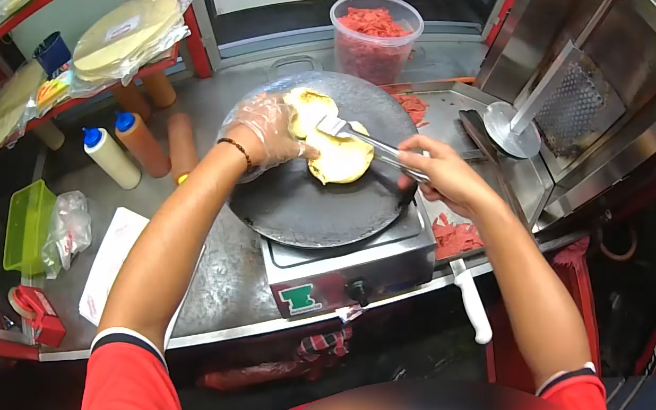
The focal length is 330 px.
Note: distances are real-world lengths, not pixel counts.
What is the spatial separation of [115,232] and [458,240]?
2.440 ft

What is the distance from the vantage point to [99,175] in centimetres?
70.8

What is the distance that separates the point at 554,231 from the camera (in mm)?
626

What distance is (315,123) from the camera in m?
0.507

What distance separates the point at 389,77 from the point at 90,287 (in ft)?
2.809

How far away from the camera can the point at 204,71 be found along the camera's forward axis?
30.89 inches

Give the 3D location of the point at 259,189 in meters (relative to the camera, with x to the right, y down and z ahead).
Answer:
(-0.109, -0.025, 0.516)

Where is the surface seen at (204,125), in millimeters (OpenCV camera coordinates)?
(-298, -197, 739)

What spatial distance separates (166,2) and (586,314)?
1.155 m

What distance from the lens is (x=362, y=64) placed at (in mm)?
693

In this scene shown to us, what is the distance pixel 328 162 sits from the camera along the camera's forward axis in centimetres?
49.0

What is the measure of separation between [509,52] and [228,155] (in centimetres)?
75.8

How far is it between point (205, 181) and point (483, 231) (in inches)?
13.48

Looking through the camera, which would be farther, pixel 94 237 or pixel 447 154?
pixel 94 237

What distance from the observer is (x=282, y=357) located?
1.075m

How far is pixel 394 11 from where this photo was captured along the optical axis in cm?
71.1

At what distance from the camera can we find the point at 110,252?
610 mm

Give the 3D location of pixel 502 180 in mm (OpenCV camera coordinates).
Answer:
(366, -58, 615)

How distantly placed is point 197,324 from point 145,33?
0.530 metres
